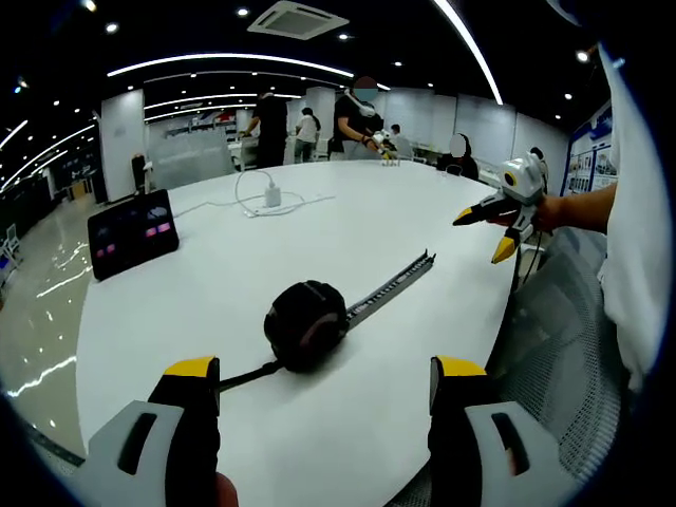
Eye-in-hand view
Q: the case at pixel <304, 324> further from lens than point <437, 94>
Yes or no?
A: no
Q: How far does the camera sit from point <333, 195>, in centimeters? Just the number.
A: 74.4
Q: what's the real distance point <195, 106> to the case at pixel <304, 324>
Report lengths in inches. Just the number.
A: 277.8
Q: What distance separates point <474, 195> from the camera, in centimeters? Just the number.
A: 103.3
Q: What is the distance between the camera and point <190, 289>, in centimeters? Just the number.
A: 31.2
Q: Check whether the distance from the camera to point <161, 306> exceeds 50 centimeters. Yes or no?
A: no
